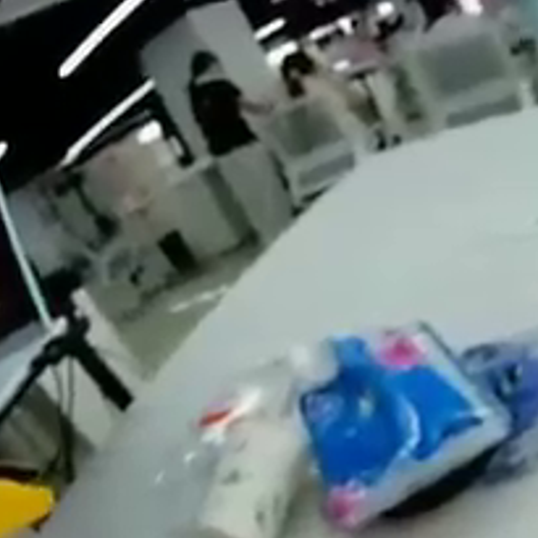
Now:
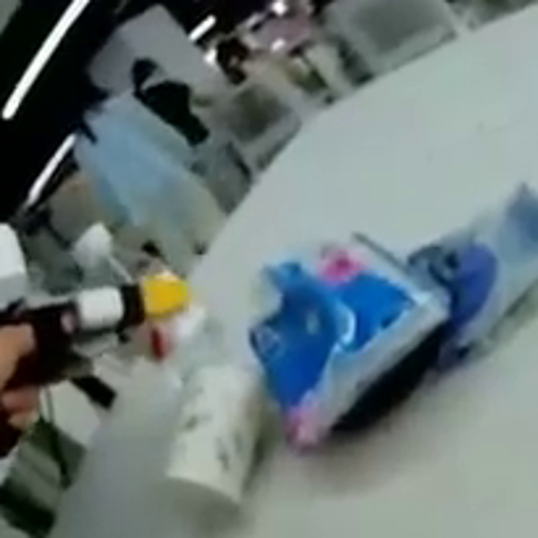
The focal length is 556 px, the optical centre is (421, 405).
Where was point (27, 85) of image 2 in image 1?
[89, 48]
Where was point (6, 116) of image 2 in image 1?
[62, 74]
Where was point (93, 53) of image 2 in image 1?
[158, 32]
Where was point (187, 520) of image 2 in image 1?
out of view
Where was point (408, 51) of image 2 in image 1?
[469, 101]
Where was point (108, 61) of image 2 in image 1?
[171, 44]
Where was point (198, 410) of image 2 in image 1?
[240, 466]
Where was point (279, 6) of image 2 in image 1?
[347, 23]
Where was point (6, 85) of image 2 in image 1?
[69, 43]
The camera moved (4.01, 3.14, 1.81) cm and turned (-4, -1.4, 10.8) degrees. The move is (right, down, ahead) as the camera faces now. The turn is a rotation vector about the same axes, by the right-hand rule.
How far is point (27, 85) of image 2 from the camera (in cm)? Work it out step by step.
Match in image 1: (89, 48)
Lens distortion: too large to triangulate
Depth by eye: about 330.0 cm
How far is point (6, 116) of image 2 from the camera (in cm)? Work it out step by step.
Match in image 1: (62, 74)
Lens distortion: too large to triangulate
Depth by eye: about 343.4 cm
